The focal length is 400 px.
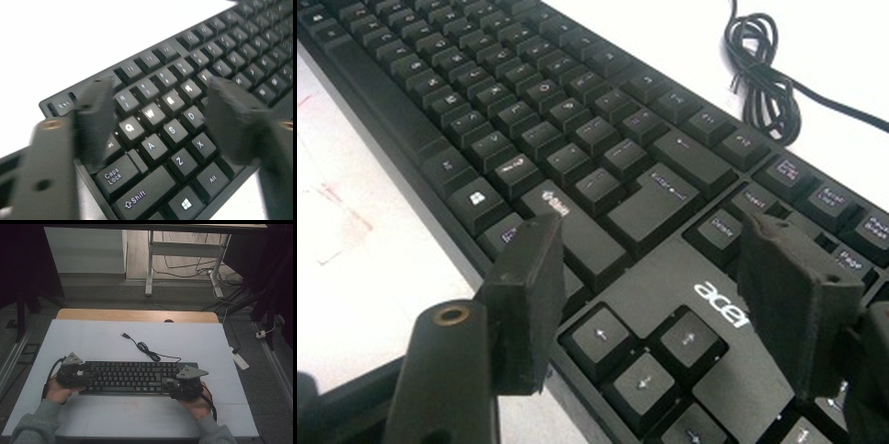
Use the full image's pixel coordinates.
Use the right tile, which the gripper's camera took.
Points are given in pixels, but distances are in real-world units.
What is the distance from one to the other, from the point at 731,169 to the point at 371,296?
5.76 inches

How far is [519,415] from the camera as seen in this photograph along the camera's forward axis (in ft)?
0.422

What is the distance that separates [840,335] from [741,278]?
0.099ft

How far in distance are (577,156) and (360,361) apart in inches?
4.21

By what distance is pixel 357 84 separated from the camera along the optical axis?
0.686 feet

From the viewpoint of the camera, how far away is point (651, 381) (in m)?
0.114

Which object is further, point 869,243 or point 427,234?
point 427,234

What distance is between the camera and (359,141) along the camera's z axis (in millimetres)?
208

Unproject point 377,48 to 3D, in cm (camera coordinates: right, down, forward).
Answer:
(-11.7, -9.4, 22.5)

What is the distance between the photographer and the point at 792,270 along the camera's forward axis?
7.3cm

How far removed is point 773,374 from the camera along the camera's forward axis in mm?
116

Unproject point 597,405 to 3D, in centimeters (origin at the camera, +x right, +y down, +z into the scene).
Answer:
(0.1, 5.2, 11.5)

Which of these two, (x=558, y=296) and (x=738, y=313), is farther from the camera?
(x=738, y=313)

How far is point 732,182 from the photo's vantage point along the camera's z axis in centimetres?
15.6

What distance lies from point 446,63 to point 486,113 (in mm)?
46

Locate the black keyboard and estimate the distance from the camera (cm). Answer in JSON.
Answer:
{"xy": [596, 185], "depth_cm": 15.5}

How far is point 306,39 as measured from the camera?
0.792 ft

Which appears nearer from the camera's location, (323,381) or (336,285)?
(323,381)
